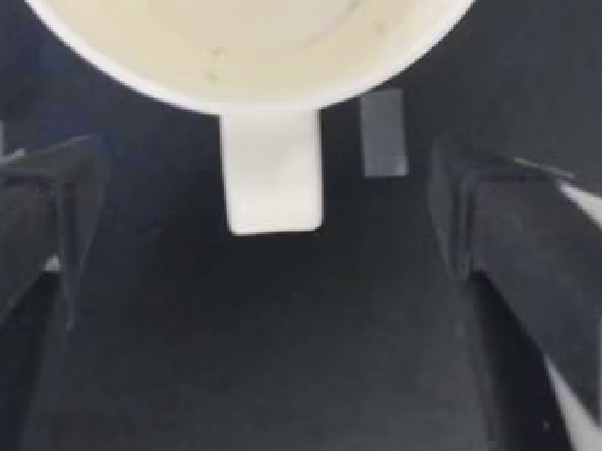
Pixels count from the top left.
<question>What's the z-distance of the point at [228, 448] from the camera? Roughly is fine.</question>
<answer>It's roughly 25 cm from the lens.</answer>
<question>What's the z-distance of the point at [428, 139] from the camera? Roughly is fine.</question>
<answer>It's roughly 24 cm from the lens.</answer>
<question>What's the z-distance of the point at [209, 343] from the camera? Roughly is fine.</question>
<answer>It's roughly 25 cm from the lens.</answer>
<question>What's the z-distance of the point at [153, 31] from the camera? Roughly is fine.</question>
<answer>It's roughly 22 cm from the lens.</answer>
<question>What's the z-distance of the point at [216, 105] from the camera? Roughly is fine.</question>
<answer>It's roughly 15 cm from the lens.</answer>
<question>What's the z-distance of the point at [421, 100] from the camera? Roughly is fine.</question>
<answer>It's roughly 24 cm from the lens.</answer>
